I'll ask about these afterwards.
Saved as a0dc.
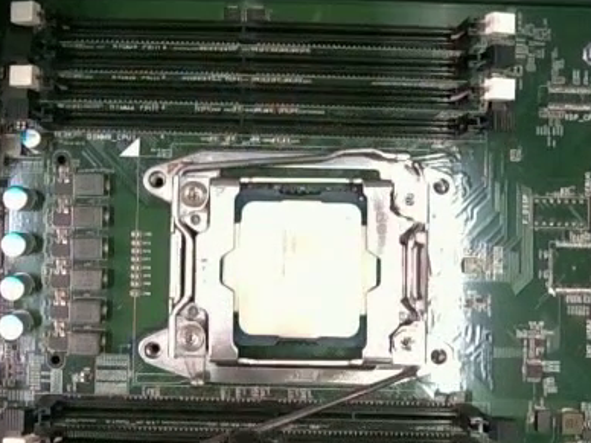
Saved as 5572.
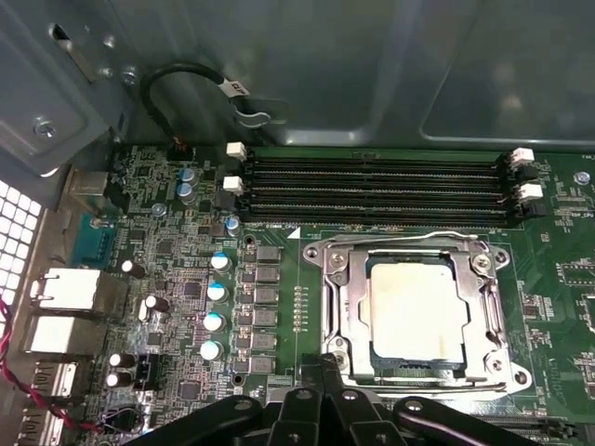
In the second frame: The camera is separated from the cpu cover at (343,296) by 17.2 centimeters.
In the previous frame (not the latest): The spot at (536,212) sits 21.1 centimeters from the camera.
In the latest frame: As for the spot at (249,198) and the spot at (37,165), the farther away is the spot at (249,198).
